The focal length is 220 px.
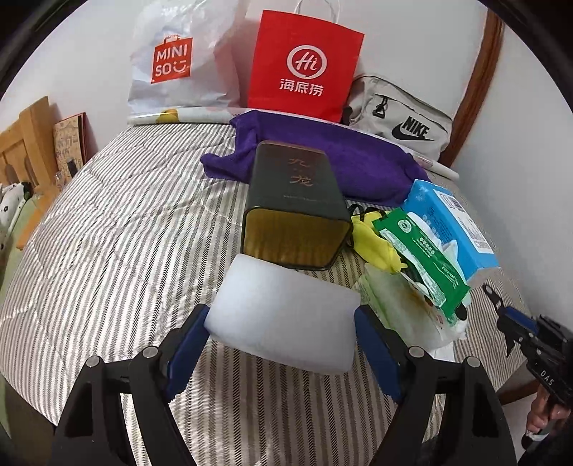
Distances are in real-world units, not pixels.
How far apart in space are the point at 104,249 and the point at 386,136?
0.589m

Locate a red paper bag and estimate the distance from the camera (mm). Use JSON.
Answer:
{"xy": [304, 65], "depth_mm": 350}

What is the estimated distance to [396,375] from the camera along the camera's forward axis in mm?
60

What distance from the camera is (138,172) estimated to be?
246mm

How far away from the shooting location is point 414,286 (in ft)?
0.554

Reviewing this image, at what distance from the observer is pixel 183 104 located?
34.2 cm

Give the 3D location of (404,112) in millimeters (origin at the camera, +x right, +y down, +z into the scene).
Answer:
(306, -341, 413)

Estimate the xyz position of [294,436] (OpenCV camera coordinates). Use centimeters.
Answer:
(0.7, 12.3, 10.6)

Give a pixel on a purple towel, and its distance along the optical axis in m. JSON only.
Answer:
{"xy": [353, 156], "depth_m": 0.379}

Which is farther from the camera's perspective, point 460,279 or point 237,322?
point 460,279

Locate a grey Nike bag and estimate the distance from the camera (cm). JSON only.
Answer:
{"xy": [405, 118], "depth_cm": 41.9}

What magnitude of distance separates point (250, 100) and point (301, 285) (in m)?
0.473

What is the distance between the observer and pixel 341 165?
33.8 cm

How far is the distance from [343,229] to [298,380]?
11.3 centimetres

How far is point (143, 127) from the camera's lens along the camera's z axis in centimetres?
34.1

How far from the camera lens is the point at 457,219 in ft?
0.695

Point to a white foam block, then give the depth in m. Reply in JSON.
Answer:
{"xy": [287, 308], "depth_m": 0.110}

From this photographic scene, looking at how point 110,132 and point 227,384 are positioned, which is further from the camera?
point 110,132

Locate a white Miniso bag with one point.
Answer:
[172,65]

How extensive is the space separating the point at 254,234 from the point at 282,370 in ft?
0.328

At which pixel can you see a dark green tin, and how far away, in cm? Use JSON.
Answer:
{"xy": [297, 201], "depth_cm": 15.2}

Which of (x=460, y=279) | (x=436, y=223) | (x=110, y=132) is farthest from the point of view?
(x=110, y=132)

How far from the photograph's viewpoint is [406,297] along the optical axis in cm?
16.1
